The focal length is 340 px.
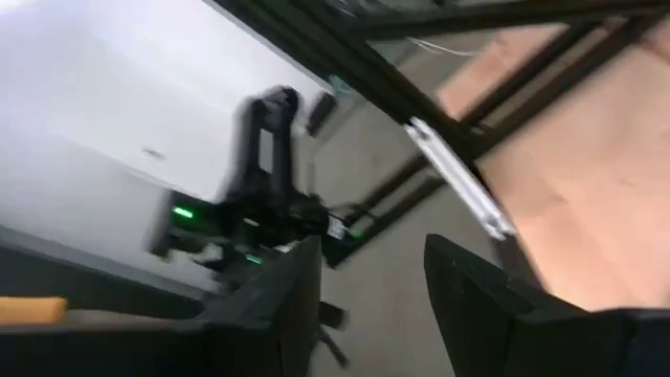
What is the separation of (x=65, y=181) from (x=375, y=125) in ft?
7.428

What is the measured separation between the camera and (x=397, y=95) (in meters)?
0.354

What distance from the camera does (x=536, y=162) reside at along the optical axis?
0.358 m

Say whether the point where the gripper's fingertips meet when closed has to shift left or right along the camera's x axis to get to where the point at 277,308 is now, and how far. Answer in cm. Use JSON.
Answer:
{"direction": "left", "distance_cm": 2.2}

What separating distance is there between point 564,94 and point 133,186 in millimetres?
2819

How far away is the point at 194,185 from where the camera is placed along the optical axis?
268.9 cm

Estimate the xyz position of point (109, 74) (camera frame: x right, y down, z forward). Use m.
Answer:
(-1.711, -0.839, 2.493)

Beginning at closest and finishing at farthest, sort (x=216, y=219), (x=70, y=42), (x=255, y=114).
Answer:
(x=216, y=219), (x=255, y=114), (x=70, y=42)

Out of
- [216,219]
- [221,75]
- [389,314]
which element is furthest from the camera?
[221,75]

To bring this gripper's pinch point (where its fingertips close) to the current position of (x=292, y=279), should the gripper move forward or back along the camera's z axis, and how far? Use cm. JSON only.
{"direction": "back", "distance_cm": 3.6}

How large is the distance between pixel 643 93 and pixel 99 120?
2.919 meters

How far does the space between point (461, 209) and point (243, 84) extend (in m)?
3.067

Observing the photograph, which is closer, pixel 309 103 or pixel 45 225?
pixel 45 225

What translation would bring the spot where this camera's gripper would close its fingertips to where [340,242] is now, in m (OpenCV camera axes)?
(-0.010, 0.064, 0.412)

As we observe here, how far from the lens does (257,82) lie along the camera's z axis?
10.480 feet

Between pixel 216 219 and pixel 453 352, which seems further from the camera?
pixel 216 219

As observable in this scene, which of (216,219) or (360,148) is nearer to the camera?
(216,219)

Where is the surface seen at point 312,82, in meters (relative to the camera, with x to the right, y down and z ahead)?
(-0.277, -1.056, 3.389)

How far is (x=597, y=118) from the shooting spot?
327mm

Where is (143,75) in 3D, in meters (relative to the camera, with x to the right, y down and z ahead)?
(-1.546, -0.883, 2.654)

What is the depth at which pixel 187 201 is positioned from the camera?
0.388 meters

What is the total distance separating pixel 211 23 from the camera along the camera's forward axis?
115.28 inches

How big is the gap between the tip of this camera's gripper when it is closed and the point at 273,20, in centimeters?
25.7

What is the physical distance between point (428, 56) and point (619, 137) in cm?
203.2

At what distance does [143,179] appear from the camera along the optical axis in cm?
252.1

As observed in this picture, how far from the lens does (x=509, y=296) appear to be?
0.065m

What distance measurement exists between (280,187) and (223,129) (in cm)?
274.1
